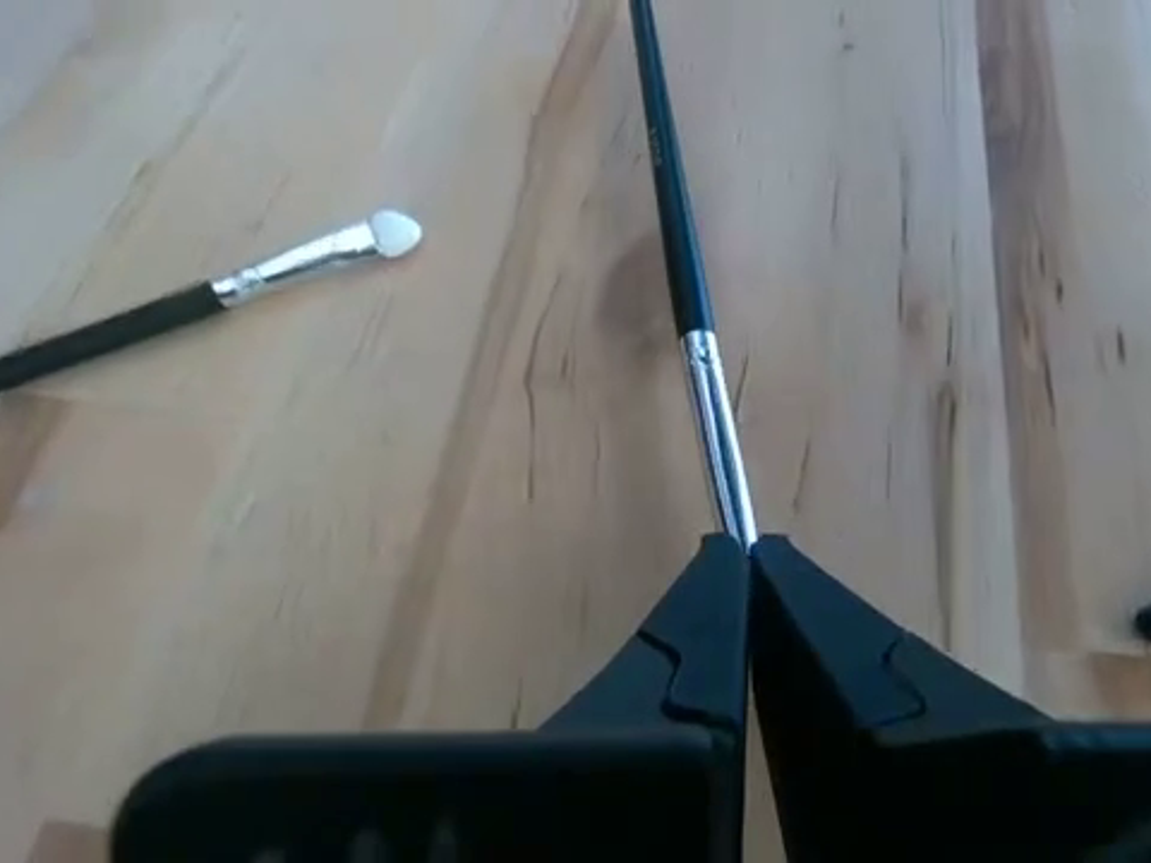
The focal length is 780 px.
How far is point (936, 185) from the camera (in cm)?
15.9
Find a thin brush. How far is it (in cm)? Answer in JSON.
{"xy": [387, 236], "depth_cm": 15.3}
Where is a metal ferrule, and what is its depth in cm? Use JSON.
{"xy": [339, 248], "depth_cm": 15.1}
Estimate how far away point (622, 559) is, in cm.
12.0
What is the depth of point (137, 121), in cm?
17.4
